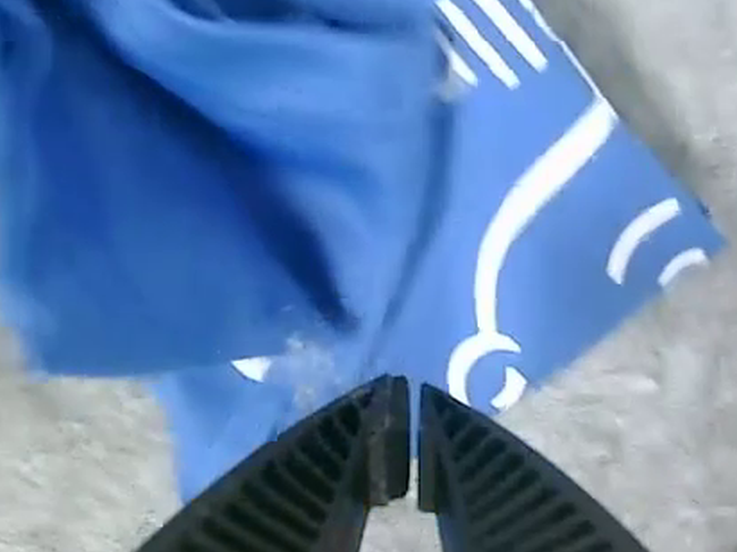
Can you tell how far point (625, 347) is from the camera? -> ~20.0 centimetres
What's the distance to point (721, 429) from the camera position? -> ~20.7 centimetres
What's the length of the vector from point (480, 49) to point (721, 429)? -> ~12.3 centimetres
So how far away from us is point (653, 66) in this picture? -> ~17.2 centimetres
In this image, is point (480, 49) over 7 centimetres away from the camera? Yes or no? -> yes
